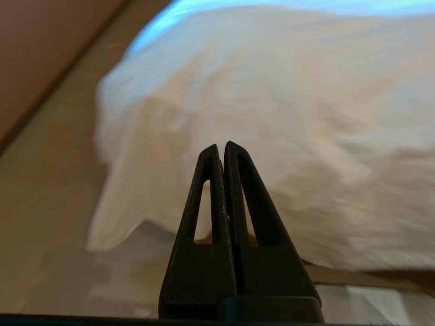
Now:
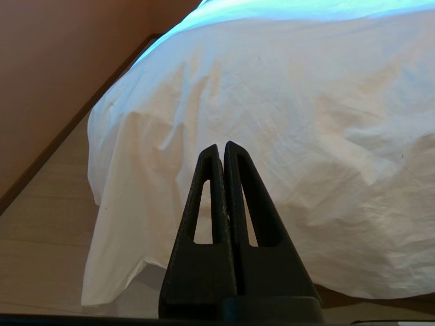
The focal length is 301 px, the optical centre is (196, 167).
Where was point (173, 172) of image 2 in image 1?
[179, 152]
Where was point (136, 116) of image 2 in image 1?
[151, 100]
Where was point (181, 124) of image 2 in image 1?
[192, 112]
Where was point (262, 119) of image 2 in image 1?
[264, 117]
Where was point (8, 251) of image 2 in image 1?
[13, 189]
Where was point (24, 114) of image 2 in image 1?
[25, 53]
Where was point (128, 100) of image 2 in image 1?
[144, 83]
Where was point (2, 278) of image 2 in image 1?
[9, 214]
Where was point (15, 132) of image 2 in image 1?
[16, 71]
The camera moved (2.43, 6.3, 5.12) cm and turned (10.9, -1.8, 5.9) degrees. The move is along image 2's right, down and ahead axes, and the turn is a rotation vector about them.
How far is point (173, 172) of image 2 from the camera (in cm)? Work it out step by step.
In image 1: (179, 152)
Lens distortion: small
Corrected for the turn = (179, 152) rotated by (-10.9, 1.8, -5.9) degrees = (190, 211)
Disparity in y = 211 - 172 = 39 px
Pixels from centre = 211 - 167 = 44 px
Depth = (focal length * move down - pixels from centre * move ahead) / disparity = (301 * 6.3 - 44 * 5.12) / 39 = (1896.3 - 225.28) / 39 = 1671.02 / 39 = 42.8 cm
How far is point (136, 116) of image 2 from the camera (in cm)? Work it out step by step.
In image 1: (151, 100)
Lens distortion: small
Corrected for the turn = (151, 100) rotated by (-10.9, 1.8, -5.9) degrees = (158, 163)
Disparity in y = 163 - 116 = 47 px
Pixels from centre = 163 - 167 = -4 px
Depth = (focal length * move down - pixels from centre * move ahead) / disparity = (301 * 6.3 - (-4) * 5.12) / 47 = (1896.3 - (-20.48)) / 47 = 1916.78 / 47 = 40.8 cm
